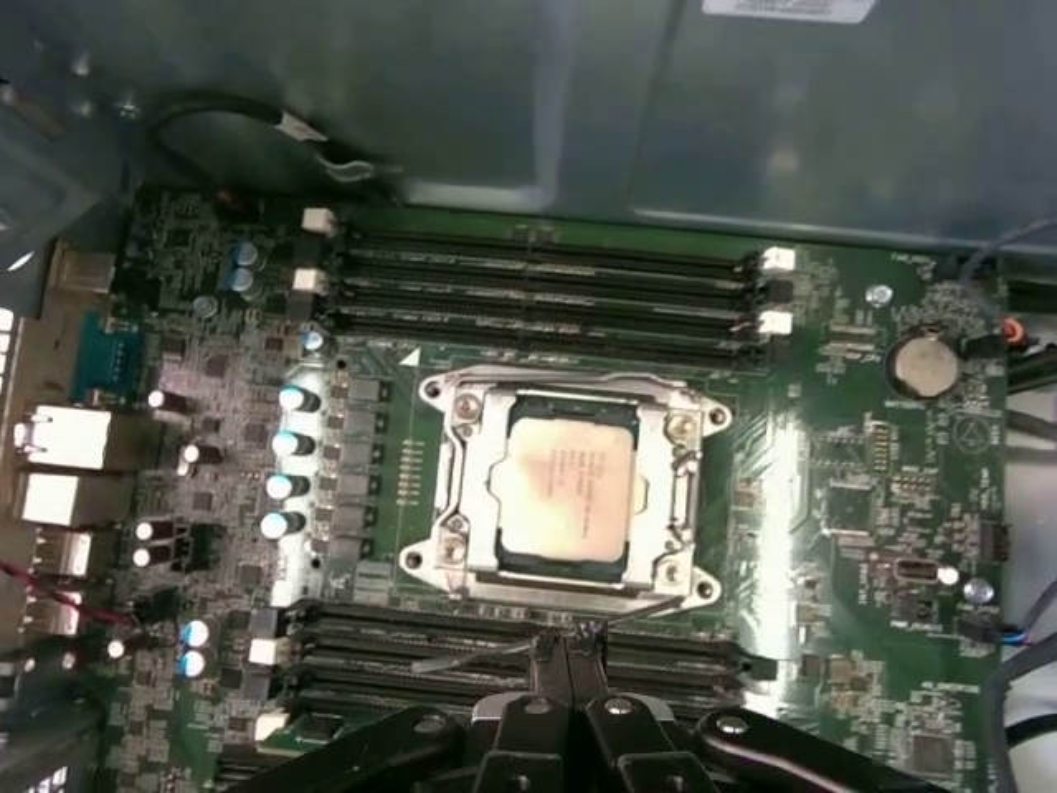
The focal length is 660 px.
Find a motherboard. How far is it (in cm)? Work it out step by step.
Location: (456, 430)
Edge pixels: (136, 489), (1001, 489)
Size in pixels = 1001 - 136 = 865 px
Actual size ≈ 28.9 cm
Distance from the camera = focal length * actual size / size in pixels = 660 * 28.9 / 865 = 22.1 cm
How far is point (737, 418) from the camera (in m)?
0.218
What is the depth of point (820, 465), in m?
0.216
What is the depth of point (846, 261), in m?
0.224
